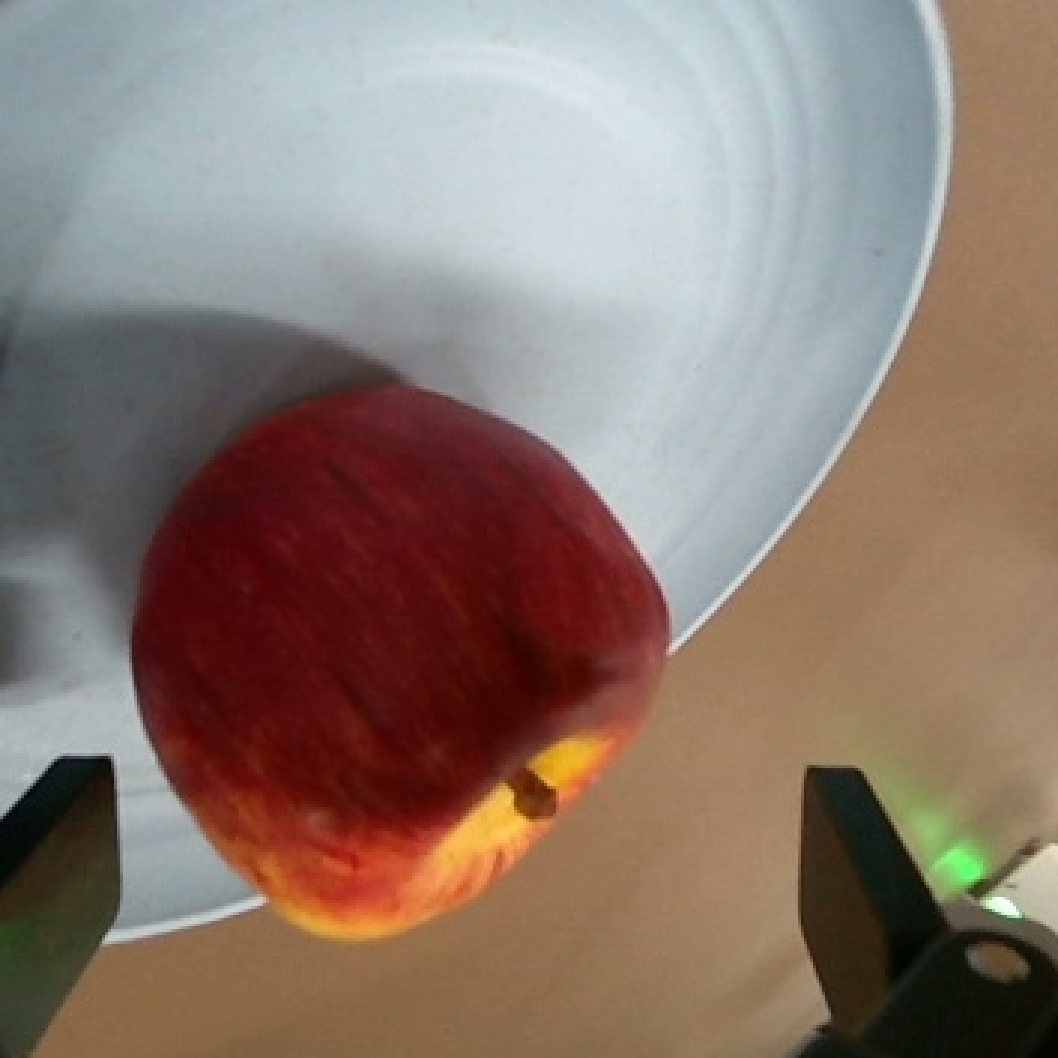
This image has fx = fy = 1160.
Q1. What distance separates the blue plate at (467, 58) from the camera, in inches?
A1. Approx. 6.0 in

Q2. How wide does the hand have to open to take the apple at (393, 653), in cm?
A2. Approx. 6.7 cm

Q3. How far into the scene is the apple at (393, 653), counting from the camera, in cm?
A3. Approx. 13.6 cm

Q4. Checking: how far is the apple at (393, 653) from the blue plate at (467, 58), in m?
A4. Approx. 0.077 m

